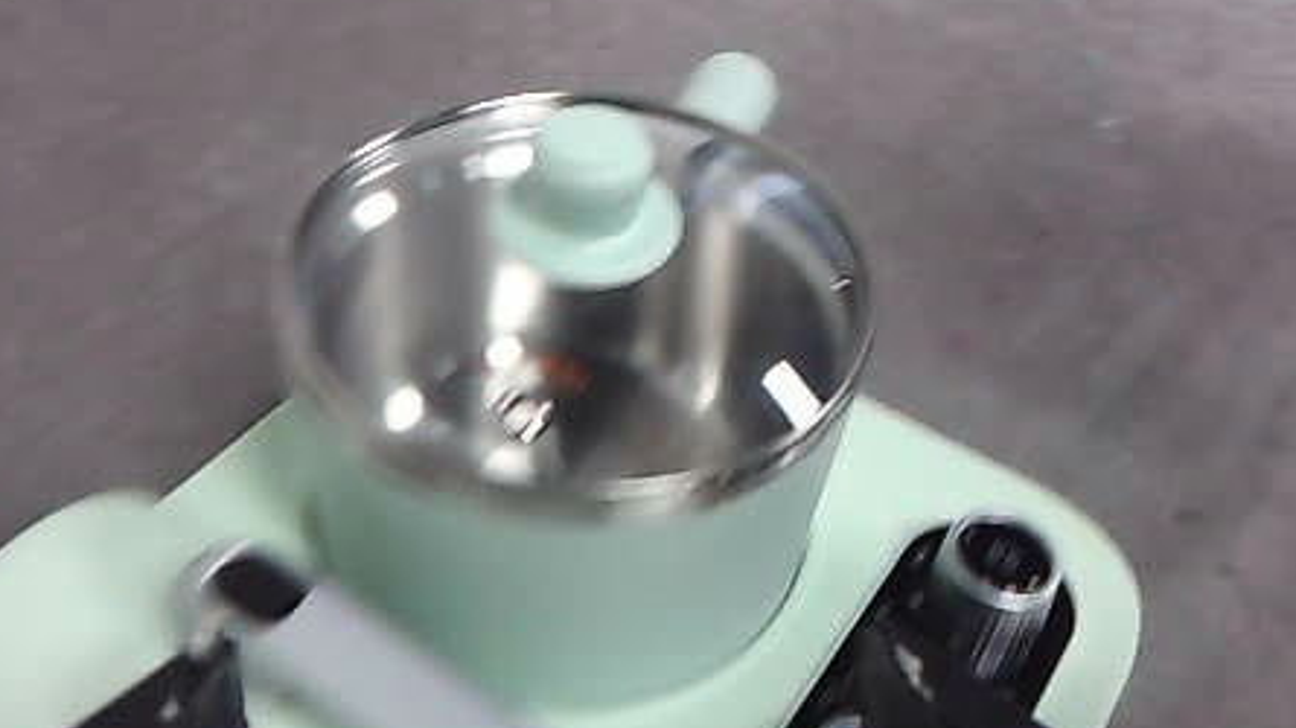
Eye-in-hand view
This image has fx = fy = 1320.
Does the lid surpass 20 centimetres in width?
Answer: no
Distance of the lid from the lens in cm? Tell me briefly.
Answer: 34 centimetres.
